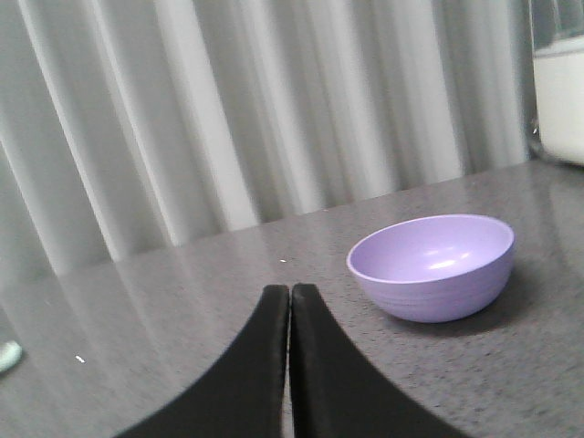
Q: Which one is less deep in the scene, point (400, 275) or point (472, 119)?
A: point (400, 275)
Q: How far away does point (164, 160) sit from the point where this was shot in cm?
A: about 82.2 cm
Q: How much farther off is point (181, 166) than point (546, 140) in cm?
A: about 17.0 cm
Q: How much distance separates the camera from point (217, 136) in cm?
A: about 78.9 cm
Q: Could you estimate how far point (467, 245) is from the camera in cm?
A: about 41.8 cm
